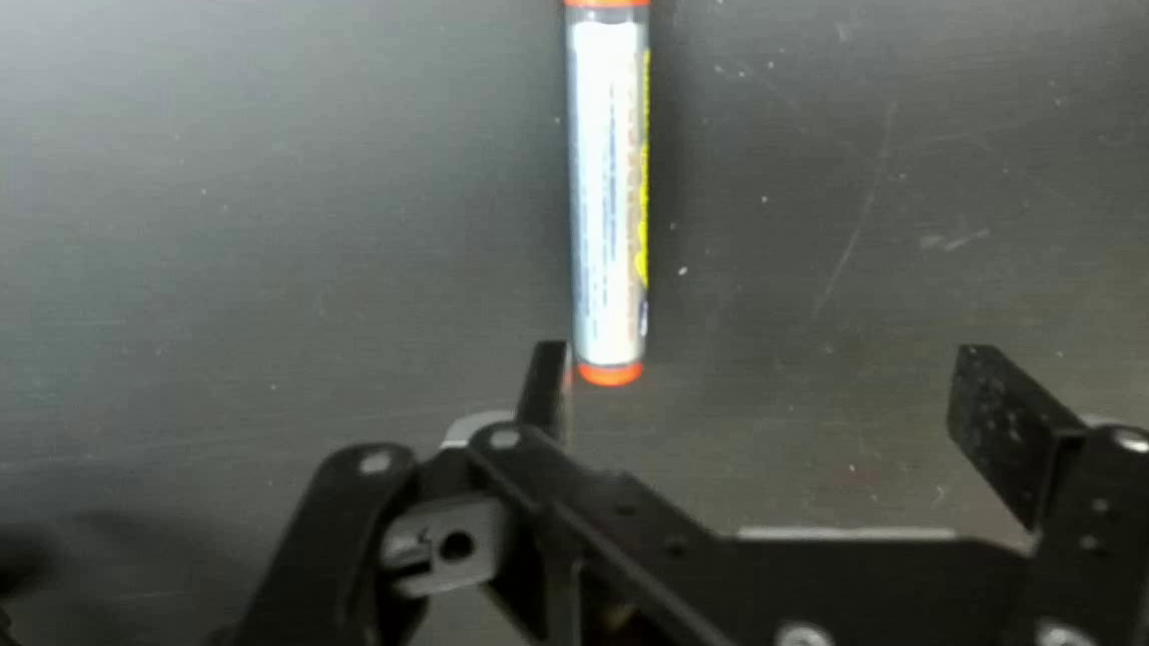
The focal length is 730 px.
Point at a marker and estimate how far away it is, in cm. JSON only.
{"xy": [608, 196], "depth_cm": 16.9}
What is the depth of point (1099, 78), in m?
0.173
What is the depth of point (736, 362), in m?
0.208
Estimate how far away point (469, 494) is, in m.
0.112
